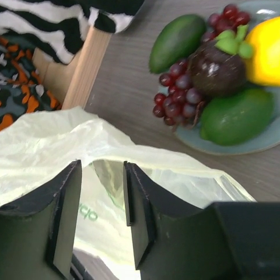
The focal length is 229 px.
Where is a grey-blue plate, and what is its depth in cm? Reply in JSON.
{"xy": [276, 137], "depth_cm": 27.1}
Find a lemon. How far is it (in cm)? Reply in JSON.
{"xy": [272, 49], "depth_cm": 23.2}
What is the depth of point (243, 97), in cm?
26.0
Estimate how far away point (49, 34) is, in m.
0.513
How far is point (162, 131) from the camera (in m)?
0.397
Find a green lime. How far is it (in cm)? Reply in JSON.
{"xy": [237, 117], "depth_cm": 25.9}
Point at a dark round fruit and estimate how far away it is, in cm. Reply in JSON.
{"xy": [217, 70], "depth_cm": 24.2}
